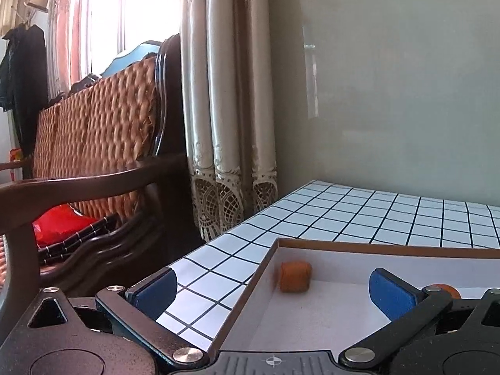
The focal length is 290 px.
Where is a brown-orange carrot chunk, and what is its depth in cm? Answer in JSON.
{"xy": [294, 275], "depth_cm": 26.6}
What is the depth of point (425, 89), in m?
0.48
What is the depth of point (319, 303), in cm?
25.3
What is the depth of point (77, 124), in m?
0.98
